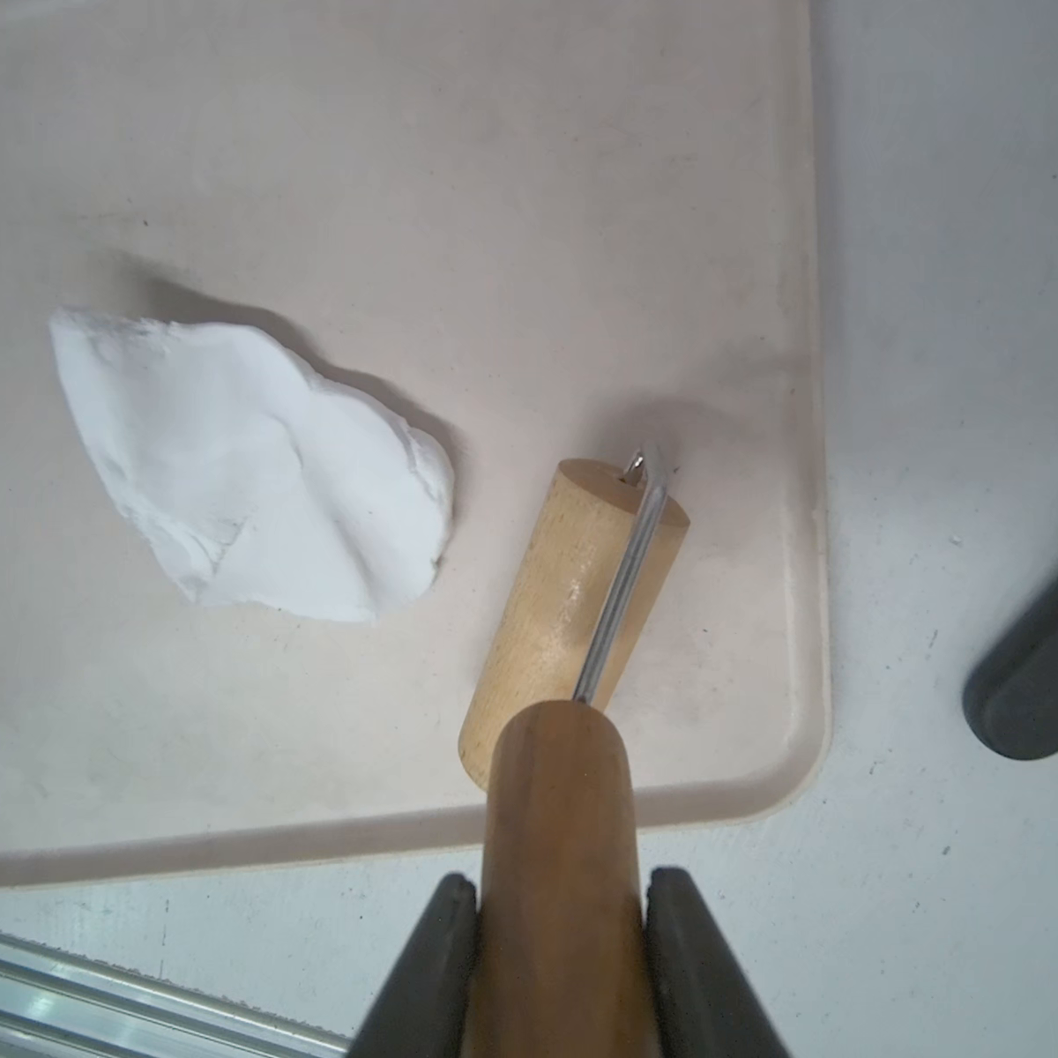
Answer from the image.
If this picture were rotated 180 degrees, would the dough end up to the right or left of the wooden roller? right
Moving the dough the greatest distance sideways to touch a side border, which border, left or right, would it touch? right
